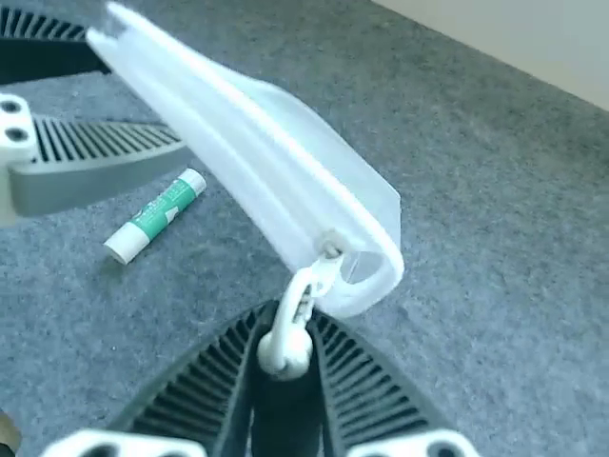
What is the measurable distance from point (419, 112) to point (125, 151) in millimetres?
316

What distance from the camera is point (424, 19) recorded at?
0.482m

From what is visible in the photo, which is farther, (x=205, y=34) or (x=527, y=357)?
(x=205, y=34)

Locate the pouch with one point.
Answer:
[247,143]

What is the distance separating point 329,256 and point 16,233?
0.893ft

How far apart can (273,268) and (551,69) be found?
0.353 meters

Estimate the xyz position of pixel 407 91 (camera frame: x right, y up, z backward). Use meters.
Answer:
(0.089, 0.132, -0.415)

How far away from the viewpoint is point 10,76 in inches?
5.96

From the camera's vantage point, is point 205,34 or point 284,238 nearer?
point 284,238

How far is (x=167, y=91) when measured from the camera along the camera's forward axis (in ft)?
0.448

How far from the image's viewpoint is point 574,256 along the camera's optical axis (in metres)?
0.319

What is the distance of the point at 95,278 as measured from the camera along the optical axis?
282 millimetres

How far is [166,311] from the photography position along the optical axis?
0.272 metres

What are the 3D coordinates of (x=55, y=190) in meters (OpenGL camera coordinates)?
(-0.077, 0.011, -0.128)

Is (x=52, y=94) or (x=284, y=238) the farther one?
(x=52, y=94)

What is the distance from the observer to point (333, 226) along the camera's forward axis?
12.2 centimetres

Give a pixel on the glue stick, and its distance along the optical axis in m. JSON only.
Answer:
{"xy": [157, 217], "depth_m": 0.294}

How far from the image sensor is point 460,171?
0.360m

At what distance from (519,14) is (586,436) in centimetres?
37.3
